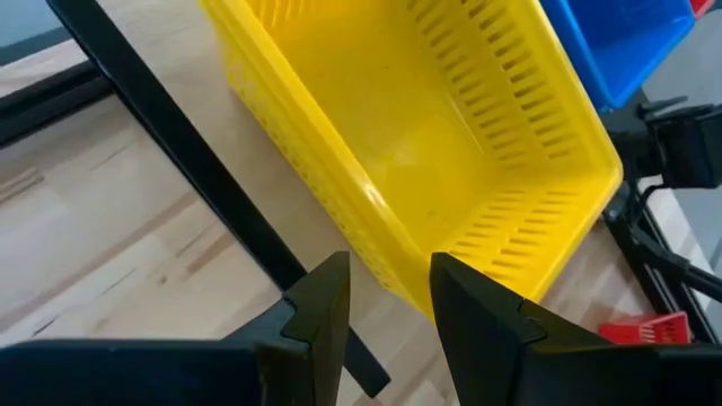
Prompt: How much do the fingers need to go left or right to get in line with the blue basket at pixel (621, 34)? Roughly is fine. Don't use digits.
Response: Right seventeen centimetres

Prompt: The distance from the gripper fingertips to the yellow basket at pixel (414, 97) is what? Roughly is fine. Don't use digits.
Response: Twelve centimetres

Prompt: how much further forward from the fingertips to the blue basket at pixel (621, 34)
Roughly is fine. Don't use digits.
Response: Eighteen centimetres

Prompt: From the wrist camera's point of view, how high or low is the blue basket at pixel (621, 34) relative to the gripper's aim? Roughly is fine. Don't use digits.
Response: Up eight centimetres

